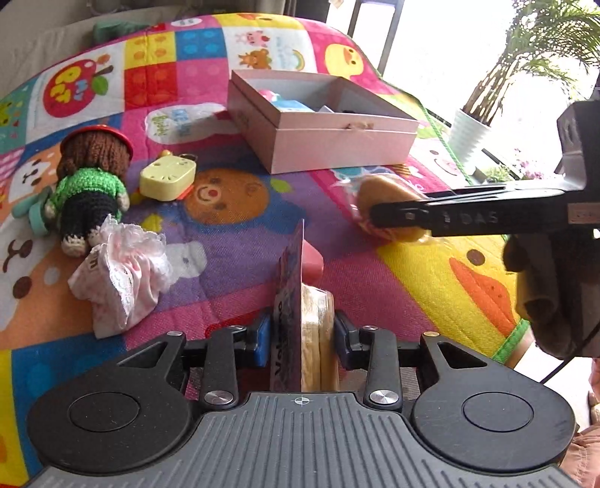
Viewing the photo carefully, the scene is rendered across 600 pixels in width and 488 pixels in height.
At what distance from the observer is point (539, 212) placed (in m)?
0.100

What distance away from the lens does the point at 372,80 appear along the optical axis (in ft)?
1.985

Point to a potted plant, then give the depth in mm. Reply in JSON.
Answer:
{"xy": [498, 97], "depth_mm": 1272}

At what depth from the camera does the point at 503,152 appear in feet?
5.311

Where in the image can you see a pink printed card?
[296, 319]

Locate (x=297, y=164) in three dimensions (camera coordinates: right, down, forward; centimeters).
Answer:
(-0.3, -8.7, 28.7)

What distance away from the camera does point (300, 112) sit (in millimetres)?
243

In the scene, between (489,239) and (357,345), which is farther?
(489,239)

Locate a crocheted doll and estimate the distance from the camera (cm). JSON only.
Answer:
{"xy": [92, 188], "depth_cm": 16.7}

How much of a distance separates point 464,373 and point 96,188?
0.244 m

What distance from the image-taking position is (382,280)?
21.1cm

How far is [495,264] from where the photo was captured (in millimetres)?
251

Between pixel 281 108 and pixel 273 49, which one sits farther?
pixel 273 49

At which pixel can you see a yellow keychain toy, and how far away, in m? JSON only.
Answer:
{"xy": [168, 176], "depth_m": 0.209}

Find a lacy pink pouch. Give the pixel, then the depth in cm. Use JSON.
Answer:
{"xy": [120, 270], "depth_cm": 12.9}

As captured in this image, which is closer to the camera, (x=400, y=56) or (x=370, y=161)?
(x=370, y=161)

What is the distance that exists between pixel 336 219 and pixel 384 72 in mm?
2956

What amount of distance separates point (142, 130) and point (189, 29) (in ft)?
0.964

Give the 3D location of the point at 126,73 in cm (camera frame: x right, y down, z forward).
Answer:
(-30.8, -30.8, 35.3)

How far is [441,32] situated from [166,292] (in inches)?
112.28

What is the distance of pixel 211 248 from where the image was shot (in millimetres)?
203

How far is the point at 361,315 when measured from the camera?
0.186m
